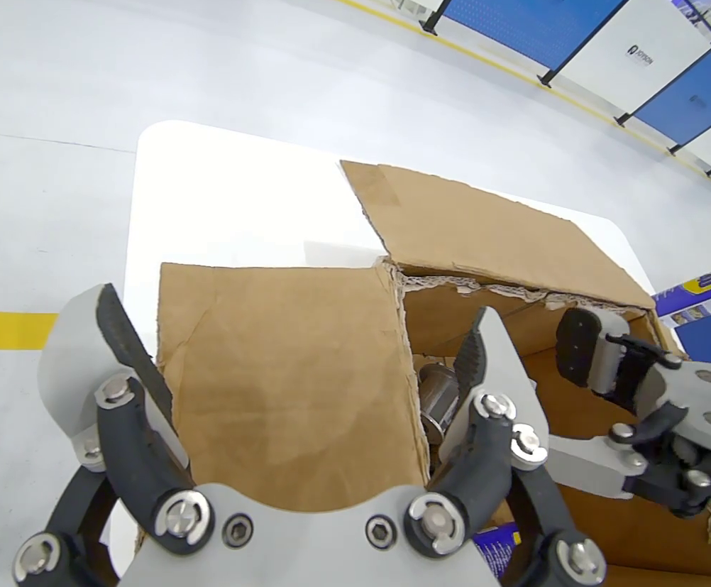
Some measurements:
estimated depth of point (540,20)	278.4 centimeters.
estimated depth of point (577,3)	270.5 centimeters.
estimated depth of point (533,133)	262.8 centimeters.
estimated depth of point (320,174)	43.2 centimeters.
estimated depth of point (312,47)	182.7 centimeters.
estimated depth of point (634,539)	32.5 centimeters.
